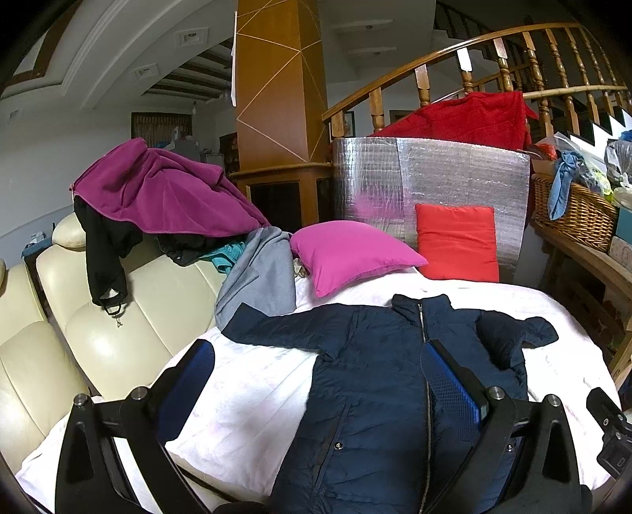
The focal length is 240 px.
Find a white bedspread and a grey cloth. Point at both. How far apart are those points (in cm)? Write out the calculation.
White bedspread: pixel (240, 429), depth ≈ 36.6 cm
Grey cloth: pixel (260, 280), depth ≈ 76.5 cm
Gap across the image ≈ 26.5 cm
Depth gap = 76.5 - 36.6 = 39.9 cm
Straight-line distance = sqrt(gap across the image^2 + depth gap^2) = sqrt(26.5^2 + 39.9^2) = 47.9 cm
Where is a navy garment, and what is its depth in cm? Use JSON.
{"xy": [356, 456], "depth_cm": 28.8}
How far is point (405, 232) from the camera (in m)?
1.140
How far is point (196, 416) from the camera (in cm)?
38.1
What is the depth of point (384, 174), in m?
1.062
